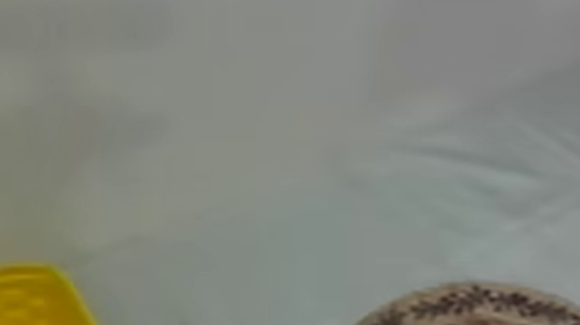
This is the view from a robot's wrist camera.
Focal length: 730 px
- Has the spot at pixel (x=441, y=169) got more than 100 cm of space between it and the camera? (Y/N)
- N
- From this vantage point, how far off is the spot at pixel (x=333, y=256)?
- 73.4 cm
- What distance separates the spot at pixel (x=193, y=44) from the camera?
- 68.1 cm
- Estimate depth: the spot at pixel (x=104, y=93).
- 65.7 cm
